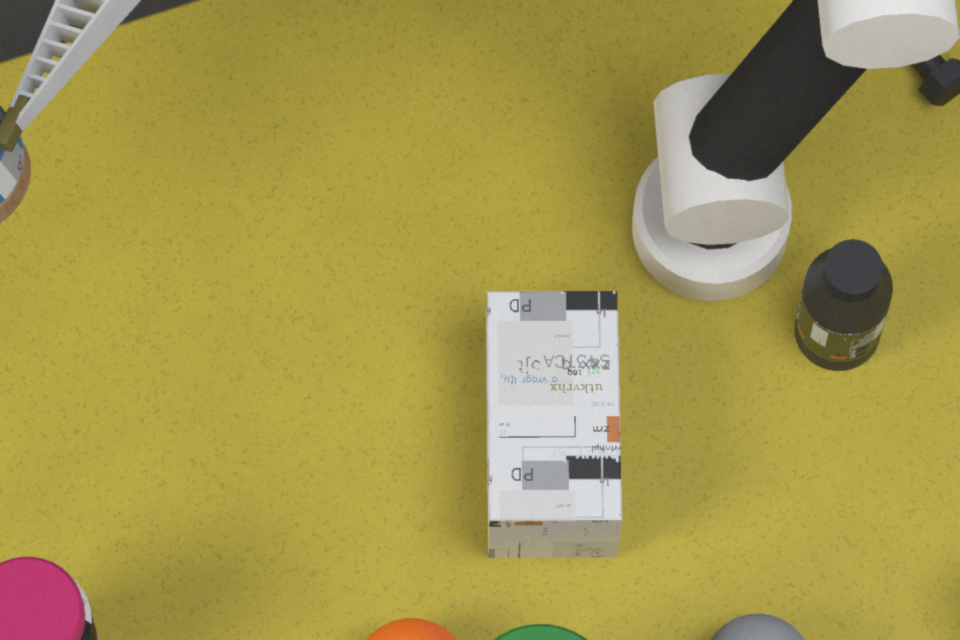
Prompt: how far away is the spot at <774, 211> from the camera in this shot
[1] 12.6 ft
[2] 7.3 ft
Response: [2]

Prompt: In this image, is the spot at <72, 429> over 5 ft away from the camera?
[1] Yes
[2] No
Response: [1]

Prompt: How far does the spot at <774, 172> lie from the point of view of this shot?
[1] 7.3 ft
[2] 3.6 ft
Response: [1]

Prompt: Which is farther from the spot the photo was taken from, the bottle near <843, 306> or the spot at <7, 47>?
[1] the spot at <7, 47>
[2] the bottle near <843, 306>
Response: [1]

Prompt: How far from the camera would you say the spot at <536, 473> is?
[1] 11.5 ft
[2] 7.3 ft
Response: [2]

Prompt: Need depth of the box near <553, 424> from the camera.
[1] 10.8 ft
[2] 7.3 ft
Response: [2]

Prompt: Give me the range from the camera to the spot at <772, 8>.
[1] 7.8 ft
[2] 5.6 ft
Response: [1]

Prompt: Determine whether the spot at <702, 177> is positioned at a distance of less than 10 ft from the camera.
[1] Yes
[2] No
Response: [1]

